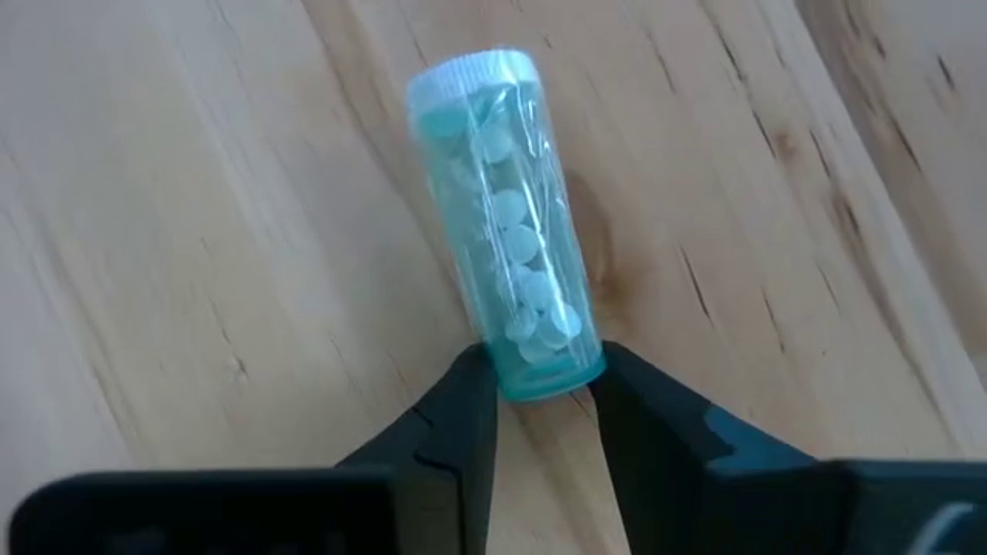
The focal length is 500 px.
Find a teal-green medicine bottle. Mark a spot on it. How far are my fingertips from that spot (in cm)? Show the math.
Where the fingertips would meet: pixel (552, 363), depth ≈ 10.9 cm
Teal-green medicine bottle: pixel (503, 233), depth ≈ 8.8 cm
Ahead = object depth - fingertip depth = 8.8 - 10.9 = -2.1 cm
Right of the fingertips ≈ -1.1 cm
Down from the fingertips ≈ -2.6 cm
Straight-line distance = √(ahead² + right² + down²) = √((-2.1)² + (-1.1)² + (-2.6)²) = 3.5 cm
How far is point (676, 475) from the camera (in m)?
0.065
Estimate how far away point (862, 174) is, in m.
0.104
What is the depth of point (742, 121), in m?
0.105
